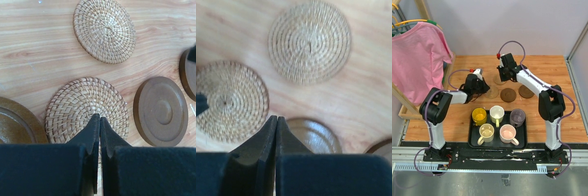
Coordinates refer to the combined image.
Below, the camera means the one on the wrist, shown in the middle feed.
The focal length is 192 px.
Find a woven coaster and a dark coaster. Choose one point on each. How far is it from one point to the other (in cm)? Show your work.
Woven coaster: at (231, 100), depth ≈ 24.6 cm
Dark coaster: at (316, 134), depth ≈ 24.2 cm
Difference in the image plane ≈ 11.8 cm
Depth difference = 24.6 − 24.2 = 0.4 cm
Distance = √(difference in the image plane² + depth difference²) = √(11.8² + 0.4²) = 11.8 cm
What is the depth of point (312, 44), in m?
0.23
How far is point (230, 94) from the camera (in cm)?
24.5
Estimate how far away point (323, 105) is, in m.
0.24
